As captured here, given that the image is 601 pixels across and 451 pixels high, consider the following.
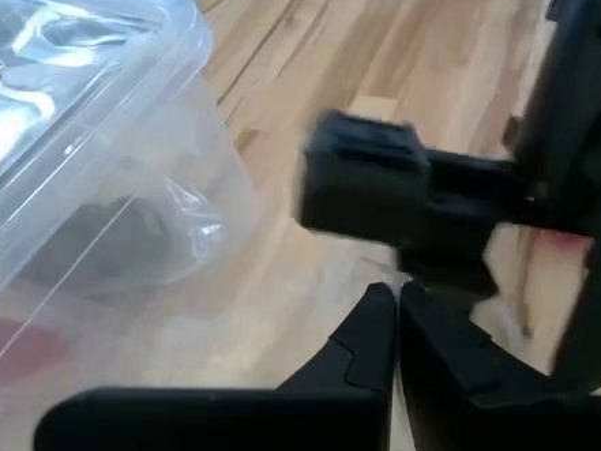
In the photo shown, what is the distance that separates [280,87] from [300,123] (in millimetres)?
56

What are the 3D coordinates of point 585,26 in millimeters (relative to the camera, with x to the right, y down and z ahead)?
(80, -56, 117)

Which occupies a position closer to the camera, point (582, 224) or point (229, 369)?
point (582, 224)

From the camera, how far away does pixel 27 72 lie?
0.228 metres

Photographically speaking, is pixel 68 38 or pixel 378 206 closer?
pixel 378 206

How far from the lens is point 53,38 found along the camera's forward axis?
241mm

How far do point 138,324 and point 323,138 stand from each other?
240 mm

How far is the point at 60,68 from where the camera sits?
0.224m

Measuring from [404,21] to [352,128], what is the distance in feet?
1.151

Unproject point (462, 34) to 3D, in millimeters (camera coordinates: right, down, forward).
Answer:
(149, -175, 390)

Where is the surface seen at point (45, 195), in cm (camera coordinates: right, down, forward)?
(-9.7, -1.1, 17.7)

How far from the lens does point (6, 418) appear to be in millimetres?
300

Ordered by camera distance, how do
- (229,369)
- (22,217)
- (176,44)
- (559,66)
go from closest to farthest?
(559,66)
(22,217)
(176,44)
(229,369)

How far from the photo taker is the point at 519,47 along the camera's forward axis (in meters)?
0.362

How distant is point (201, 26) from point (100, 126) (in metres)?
0.069

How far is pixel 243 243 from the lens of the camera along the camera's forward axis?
1.078 feet

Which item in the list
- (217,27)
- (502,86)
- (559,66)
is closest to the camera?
(559,66)

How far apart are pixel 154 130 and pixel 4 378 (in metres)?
0.218

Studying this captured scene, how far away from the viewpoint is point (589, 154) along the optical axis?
119 mm

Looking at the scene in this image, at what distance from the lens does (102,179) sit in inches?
7.63

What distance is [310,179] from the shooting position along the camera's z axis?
12.3 centimetres

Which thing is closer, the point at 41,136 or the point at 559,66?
the point at 559,66

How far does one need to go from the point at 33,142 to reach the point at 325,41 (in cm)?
31.8
